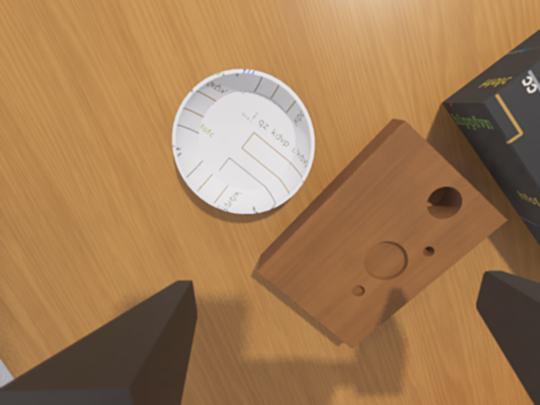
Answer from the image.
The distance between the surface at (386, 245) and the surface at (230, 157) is 10 cm.
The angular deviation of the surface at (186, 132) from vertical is 30°.
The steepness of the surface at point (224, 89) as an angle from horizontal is 56°.
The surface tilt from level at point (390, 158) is 0°.
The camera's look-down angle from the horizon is 73°.
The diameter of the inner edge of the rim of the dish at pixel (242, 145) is 7 cm.
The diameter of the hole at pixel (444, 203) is 2 cm.
